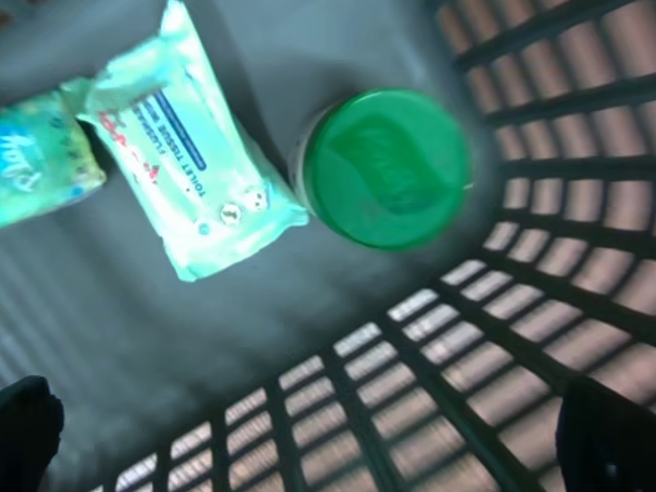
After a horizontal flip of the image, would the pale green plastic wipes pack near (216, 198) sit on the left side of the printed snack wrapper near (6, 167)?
Yes
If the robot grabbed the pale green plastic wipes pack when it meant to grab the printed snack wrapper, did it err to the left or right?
Right
